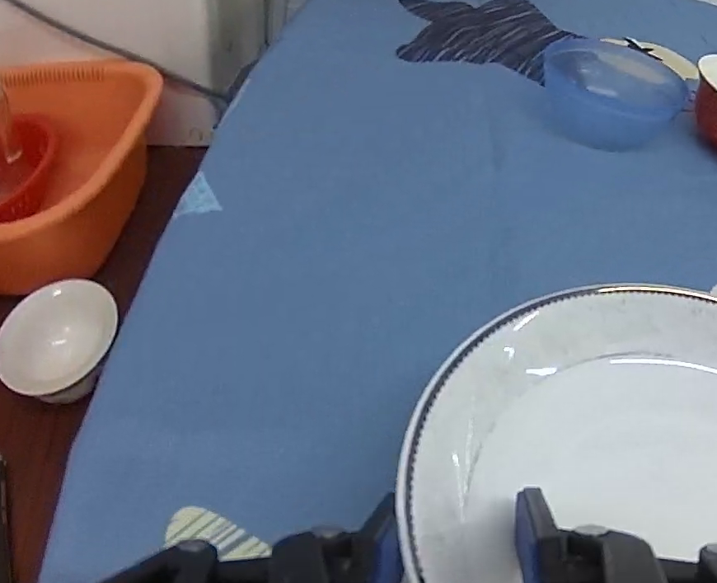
- The blue-clothed table located at x=388, y=237 is how far from the camera? Answer in cm. Leave out the unit.
= 31.2
- The spot at pixel x=500, y=171 is how far from the camera? Answer in cm. Leave out the unit.
= 35.5
- The spot at pixel x=353, y=495 is how far from the camera? Answer in cm. Leave out the unit.
= 21.7
- The spot at pixel x=377, y=354 is how far from the camera? Answer in cm. Leave out the unit.
= 26.1
- The spot at pixel x=256, y=500 is how far from the camera? Answer in cm. Leave out the unit.
= 21.6
- The spot at pixel x=46, y=391 is how far from the camera? Answer in cm. Leave out the unit.
= 41.8
- quick q: the spot at pixel x=711, y=198 farther from cam than the spot at pixel x=338, y=9?
= No.
